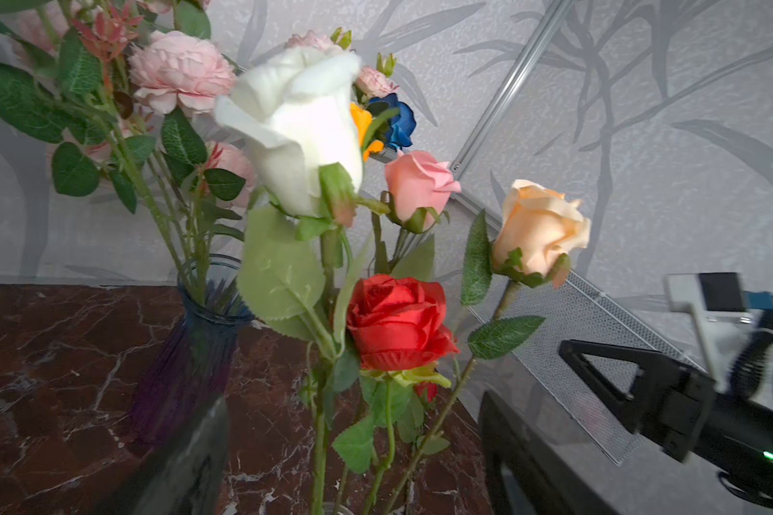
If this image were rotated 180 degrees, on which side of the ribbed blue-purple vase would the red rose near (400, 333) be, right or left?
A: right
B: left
B
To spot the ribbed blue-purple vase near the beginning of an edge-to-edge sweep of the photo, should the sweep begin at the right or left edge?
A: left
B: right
A
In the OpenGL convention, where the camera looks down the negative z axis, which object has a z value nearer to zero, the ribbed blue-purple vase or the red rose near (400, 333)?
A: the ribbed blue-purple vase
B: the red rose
B
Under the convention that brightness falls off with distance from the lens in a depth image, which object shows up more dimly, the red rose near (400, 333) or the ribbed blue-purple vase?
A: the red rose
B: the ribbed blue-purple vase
B
